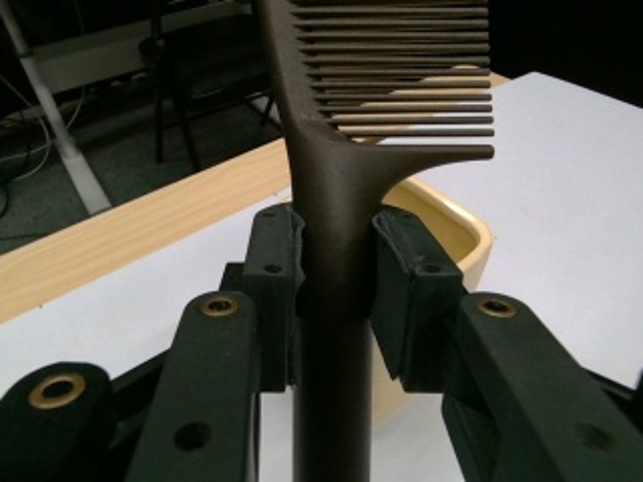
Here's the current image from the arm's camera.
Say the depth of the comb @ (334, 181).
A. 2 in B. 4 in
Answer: B
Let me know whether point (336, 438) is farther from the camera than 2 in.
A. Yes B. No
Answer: A
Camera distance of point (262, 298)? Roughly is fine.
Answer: 3 in.
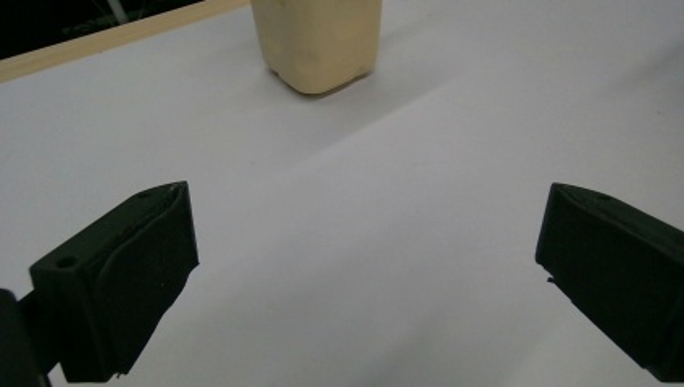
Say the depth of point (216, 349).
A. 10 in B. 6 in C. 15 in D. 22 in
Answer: B
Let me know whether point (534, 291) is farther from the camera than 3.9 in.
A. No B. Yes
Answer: B
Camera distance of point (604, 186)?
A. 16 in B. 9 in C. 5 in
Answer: B
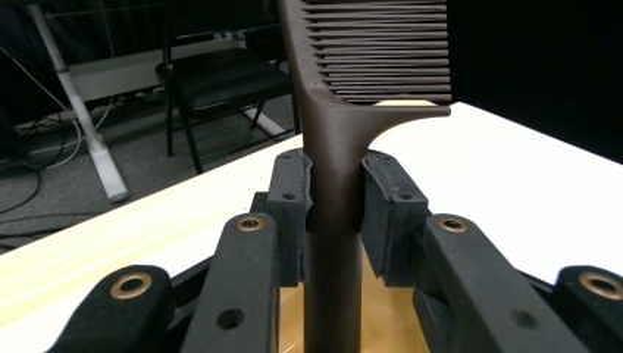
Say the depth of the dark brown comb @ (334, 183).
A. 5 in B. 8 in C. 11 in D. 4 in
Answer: D
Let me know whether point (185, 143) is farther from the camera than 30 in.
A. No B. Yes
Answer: B
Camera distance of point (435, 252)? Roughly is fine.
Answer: 3 in.
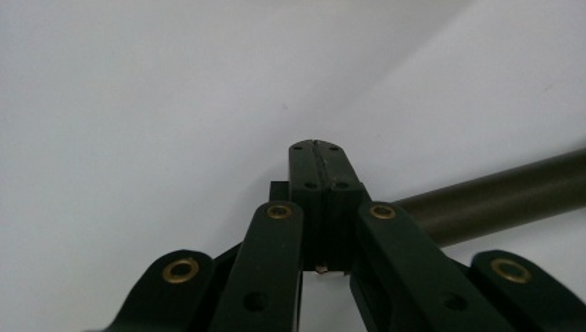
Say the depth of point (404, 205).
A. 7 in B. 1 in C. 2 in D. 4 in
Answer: D
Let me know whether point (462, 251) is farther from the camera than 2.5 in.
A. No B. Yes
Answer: B
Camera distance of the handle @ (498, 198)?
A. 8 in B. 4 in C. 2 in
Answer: B
